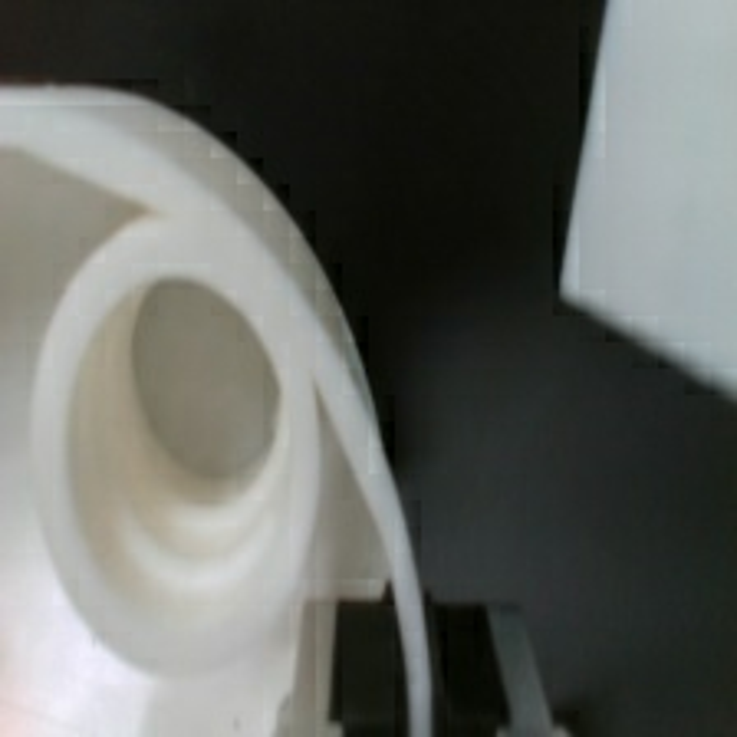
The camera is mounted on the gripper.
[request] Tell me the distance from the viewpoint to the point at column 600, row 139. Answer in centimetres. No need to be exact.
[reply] 10 cm
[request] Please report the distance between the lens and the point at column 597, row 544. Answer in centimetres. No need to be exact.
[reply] 11 cm
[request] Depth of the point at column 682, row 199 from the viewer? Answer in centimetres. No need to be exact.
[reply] 8 cm
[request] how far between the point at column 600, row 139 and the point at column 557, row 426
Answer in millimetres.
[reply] 33 mm
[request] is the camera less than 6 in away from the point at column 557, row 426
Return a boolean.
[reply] true
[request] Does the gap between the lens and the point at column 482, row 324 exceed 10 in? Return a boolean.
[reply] false
